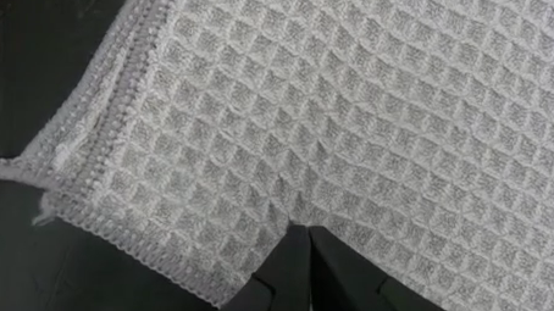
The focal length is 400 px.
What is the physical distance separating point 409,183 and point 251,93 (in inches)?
2.07

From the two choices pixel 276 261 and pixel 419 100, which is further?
pixel 419 100

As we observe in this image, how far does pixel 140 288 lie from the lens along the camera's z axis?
0.362 ft

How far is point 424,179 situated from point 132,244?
84 mm

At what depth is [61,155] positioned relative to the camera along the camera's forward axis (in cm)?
10.5

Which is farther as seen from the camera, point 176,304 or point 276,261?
point 176,304

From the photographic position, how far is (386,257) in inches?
4.50

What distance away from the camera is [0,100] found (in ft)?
0.366

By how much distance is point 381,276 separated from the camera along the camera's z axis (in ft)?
0.242

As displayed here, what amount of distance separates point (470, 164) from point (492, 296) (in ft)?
0.136

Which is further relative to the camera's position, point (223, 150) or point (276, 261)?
point (223, 150)

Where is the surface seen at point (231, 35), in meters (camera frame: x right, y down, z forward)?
(-0.012, -0.032, 0.108)

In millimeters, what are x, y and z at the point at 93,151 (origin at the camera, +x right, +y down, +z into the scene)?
(-49, -1, 104)

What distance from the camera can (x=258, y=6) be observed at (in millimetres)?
110

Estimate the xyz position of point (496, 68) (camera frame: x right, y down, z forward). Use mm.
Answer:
(65, -26, 119)

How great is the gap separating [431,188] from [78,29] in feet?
0.368

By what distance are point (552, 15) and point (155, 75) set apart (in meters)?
0.117

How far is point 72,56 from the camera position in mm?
114

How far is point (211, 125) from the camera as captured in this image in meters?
0.107

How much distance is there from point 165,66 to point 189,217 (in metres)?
0.041

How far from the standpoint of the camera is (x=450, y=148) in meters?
0.117
